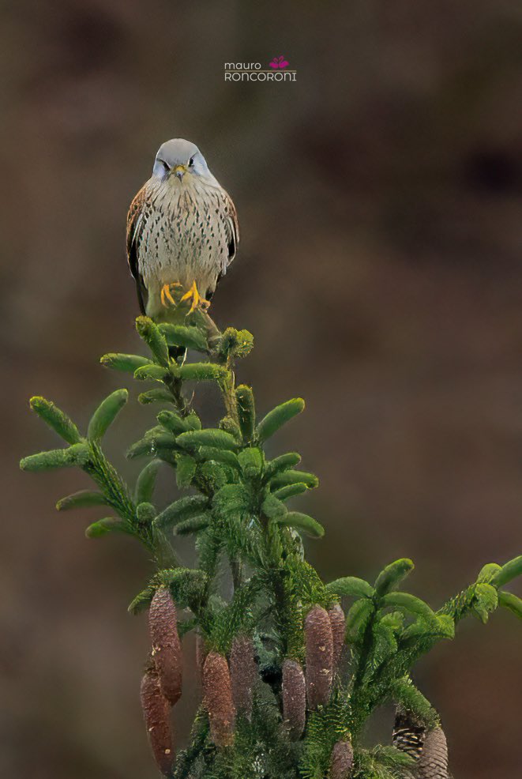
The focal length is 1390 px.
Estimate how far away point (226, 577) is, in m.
1.542
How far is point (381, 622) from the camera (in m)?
1.486
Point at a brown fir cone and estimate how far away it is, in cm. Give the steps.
Location: (166, 644)
Edges: (159, 587), (172, 704)
Size in the image = √((172 - 159)² + (704 - 587)²) = 118 px
Actual size ≈ 11.7 cm
Depth = focal length · actual size / size in the image = 1390 · 11.7 / 118 = 137.8 cm
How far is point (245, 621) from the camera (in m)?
1.420
